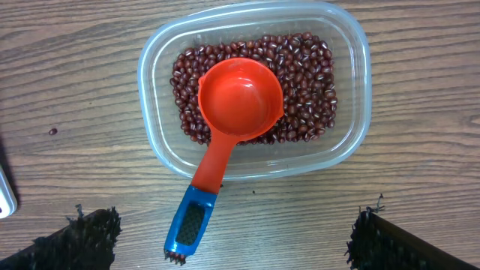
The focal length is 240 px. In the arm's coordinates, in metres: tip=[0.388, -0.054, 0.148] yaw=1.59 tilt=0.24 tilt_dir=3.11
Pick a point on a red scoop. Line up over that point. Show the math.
Red scoop: at (240, 97)
Going straight down, the gripper lands at: (236, 160)
Offset right in the image ≈ 0.002 m
Offset up in the image ≈ 0.044 m
Image right, in the arm's axes = (cos(yaw), sin(yaw)) = (cos(1.59), sin(1.59)) = (-0.019, 1.000)
Image up, in the arm's axes = (-sin(yaw), cos(yaw)) = (-1.000, -0.019)
Move = offset right · image right + offset up · image up = 0.002 · (-0.019, 1.000) + 0.044 · (-1.000, -0.019) = (-0.044, 0.001) m
Target = tip + move = (0.388, -0.054) + (-0.044, 0.001) = (0.344, -0.053) m
Distance to move = √((-0.044)² + 0.001²) = 0.044 m
Lined up before moving (within 0.02 m)? 0.044 ≥ 0.02, so no
